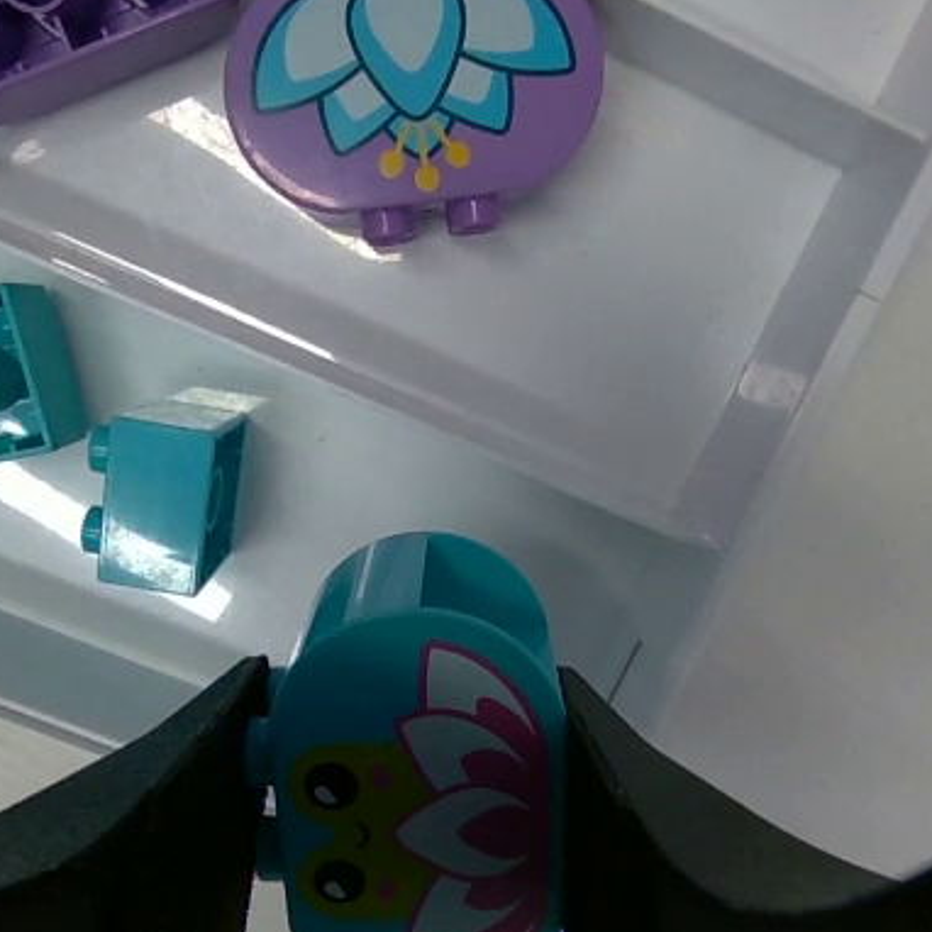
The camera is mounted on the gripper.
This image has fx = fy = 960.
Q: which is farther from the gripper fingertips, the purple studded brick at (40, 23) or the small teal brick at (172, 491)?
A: the purple studded brick
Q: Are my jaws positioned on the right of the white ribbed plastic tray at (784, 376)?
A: no
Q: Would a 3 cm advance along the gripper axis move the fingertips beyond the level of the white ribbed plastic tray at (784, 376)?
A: no
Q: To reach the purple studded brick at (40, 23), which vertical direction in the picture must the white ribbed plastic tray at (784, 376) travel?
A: up
